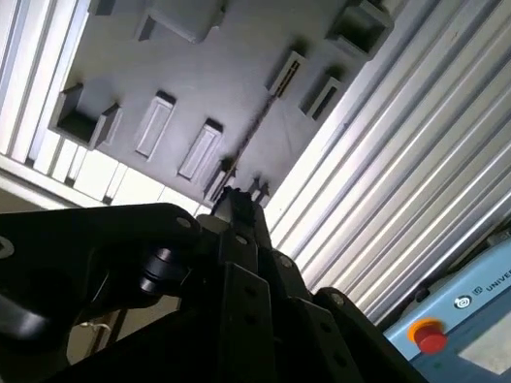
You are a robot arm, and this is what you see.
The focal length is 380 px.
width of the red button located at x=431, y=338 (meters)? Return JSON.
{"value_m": 0.027}
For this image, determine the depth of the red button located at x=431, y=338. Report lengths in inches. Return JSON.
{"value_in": 15.2}
